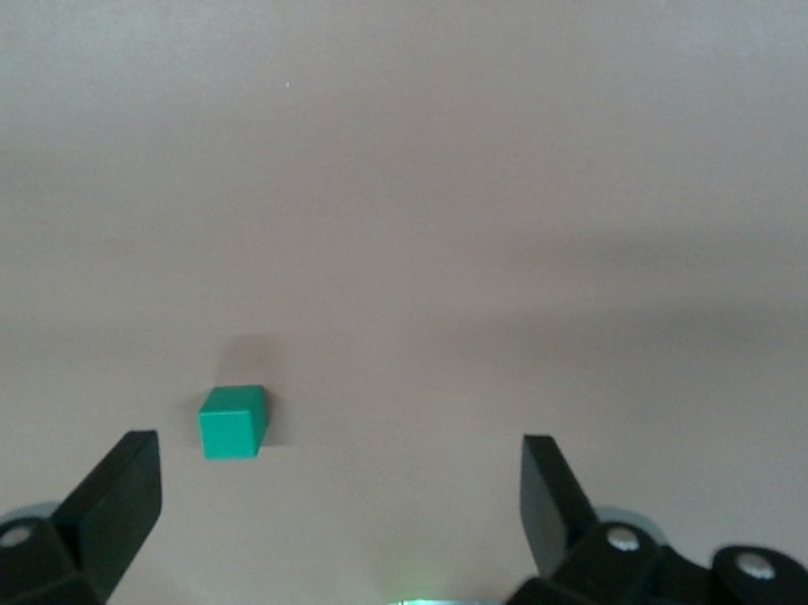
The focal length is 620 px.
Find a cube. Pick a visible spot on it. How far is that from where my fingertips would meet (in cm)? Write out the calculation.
Where the fingertips would meet: at (347, 450), depth ~ 16.4 cm
Cube: at (234, 415), depth ~ 54.0 cm
Ahead = object depth - fingertip depth = 54.0 - 16.4 = 37.6 cm
Right of the fingertips ~ -12.5 cm
Down from the fingertips ~ 10.7 cm
Distance = sqrt(ahead**2 + right**2 + down**2) = sqrt(37.6**2 + (-12.5)**2 + 10.7**2) = 41.0 cm
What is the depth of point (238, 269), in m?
0.575
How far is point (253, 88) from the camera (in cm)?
54.1
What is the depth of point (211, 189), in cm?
56.0
